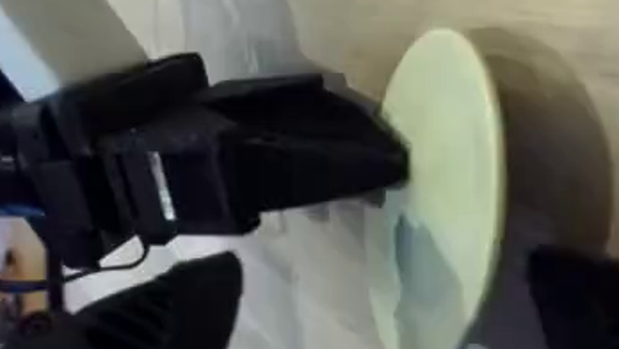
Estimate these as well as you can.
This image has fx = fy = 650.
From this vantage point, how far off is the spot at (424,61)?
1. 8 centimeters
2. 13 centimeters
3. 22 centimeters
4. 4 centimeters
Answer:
3
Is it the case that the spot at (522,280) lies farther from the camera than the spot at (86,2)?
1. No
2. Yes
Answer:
1
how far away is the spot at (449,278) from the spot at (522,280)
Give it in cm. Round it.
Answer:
4 centimeters
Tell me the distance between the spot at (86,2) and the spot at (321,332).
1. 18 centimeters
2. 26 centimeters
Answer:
1
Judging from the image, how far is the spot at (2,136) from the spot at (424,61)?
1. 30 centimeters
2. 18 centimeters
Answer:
2
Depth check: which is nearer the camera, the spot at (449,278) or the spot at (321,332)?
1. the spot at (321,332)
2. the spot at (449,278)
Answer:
2
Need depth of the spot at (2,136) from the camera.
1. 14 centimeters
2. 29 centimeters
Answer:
2
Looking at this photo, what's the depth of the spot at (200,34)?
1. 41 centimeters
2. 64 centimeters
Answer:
1
